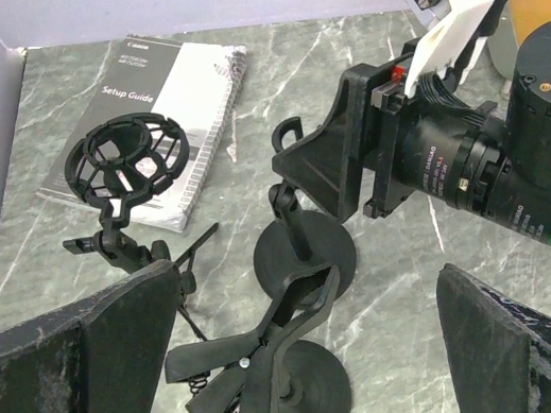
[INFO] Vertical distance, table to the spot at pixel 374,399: 0 centimetres
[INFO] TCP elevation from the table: 35 centimetres
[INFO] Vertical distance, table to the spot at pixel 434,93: 28 centimetres
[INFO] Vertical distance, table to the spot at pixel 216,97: 2 centimetres
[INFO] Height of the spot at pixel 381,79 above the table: 29 centimetres
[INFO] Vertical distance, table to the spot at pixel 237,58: 3 centimetres
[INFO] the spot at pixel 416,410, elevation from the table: 0 centimetres
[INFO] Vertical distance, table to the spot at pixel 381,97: 29 centimetres
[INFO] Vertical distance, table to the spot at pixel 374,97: 29 centimetres
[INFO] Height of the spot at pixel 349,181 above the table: 24 centimetres
